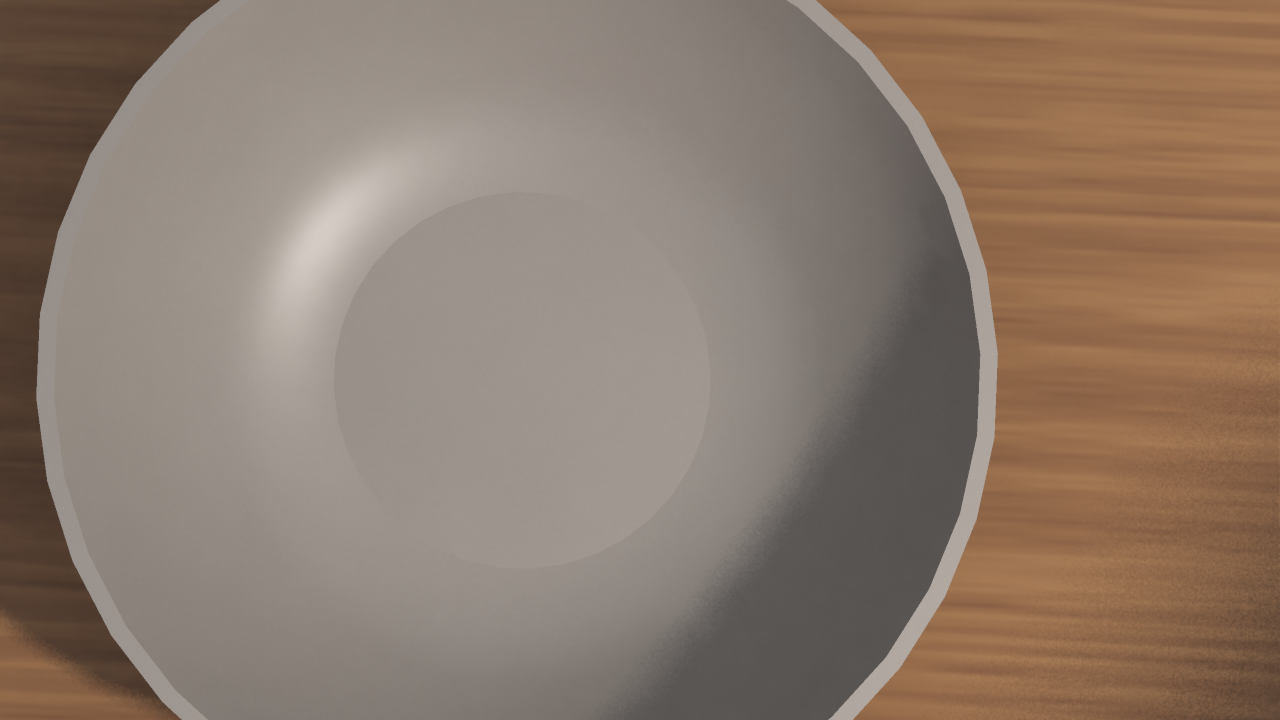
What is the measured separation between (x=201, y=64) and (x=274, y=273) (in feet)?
0.167

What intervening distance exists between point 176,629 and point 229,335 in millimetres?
58

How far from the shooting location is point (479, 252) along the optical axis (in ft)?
3.108

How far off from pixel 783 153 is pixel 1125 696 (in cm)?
11.7

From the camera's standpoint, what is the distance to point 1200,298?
95.2 cm

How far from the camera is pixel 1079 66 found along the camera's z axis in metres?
0.953

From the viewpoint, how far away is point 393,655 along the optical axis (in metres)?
0.937

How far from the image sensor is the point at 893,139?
35.76 inches

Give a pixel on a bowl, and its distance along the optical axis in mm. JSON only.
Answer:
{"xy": [517, 364], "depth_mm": 947}

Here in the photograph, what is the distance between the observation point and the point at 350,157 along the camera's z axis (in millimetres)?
942

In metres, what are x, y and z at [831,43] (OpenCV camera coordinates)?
(0.033, -0.054, 0.903)

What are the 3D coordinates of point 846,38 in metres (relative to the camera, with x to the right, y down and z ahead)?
(0.035, -0.055, 0.901)

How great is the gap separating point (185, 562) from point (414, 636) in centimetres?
4.5

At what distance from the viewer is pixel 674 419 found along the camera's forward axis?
3.107 ft

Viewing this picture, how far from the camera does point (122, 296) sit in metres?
0.919
